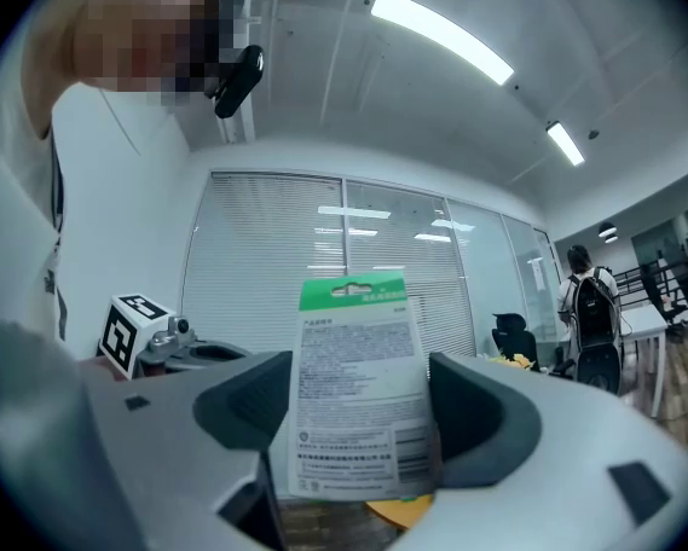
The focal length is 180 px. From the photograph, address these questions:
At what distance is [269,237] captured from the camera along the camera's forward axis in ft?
3.993

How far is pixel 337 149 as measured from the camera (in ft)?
5.090

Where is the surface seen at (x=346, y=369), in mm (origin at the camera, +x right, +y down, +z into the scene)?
(1, 51, 94)

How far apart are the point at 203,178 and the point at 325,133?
1237 millimetres

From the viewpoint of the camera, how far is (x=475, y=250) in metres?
1.649

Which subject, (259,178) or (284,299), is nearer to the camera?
(284,299)

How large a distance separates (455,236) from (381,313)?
74.70 inches

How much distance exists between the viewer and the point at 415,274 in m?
1.406

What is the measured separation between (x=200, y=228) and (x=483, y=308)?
8.234ft

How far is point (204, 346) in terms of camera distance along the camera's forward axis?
193mm

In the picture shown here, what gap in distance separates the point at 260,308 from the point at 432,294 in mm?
1284

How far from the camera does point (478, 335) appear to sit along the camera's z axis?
4.638 feet

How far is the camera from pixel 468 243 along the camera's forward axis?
5.385 ft

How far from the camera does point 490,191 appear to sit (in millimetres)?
2013

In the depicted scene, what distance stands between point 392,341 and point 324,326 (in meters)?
0.039

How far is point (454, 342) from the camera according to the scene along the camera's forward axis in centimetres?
135.0

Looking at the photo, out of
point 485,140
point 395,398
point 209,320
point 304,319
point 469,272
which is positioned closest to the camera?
point 395,398

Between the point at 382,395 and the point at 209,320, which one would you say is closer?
the point at 382,395

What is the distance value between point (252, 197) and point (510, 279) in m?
2.815

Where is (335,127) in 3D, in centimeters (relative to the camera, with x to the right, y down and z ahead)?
(-10.8, -158.0, 161.6)

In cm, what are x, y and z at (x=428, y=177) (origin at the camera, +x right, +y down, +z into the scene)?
(93.1, -108.7, 173.8)

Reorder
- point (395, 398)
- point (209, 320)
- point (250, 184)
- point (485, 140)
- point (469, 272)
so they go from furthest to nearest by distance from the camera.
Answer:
point (485, 140), point (469, 272), point (250, 184), point (209, 320), point (395, 398)
